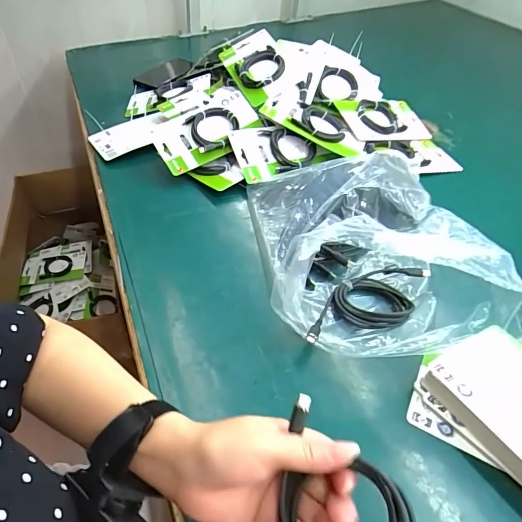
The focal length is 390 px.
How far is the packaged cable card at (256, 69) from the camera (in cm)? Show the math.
Edges: (231, 43), (268, 97)
True span ≈ 12.0 cm
Span in pixels = √((268 − 231)² + (97 − 43)²) = 65 px
Depth = focal length × true span ÷ span in pixels = 390 × 12.0 ÷ 65 = 72.0 cm
